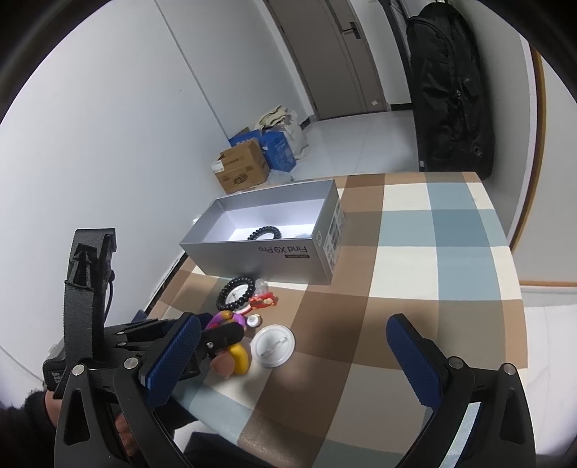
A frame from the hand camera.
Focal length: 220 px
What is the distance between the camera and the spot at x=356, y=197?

about 0.299 m

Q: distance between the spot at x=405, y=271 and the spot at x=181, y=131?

about 1.255 m

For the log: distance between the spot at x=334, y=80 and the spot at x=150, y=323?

about 2.572 m

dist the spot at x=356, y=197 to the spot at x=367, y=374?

about 0.233 m

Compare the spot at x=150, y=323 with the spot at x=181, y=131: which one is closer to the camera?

the spot at x=150, y=323

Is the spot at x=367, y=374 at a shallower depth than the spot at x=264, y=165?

yes

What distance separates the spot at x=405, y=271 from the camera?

about 0.189 m

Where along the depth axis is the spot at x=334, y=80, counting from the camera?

about 1.840 m

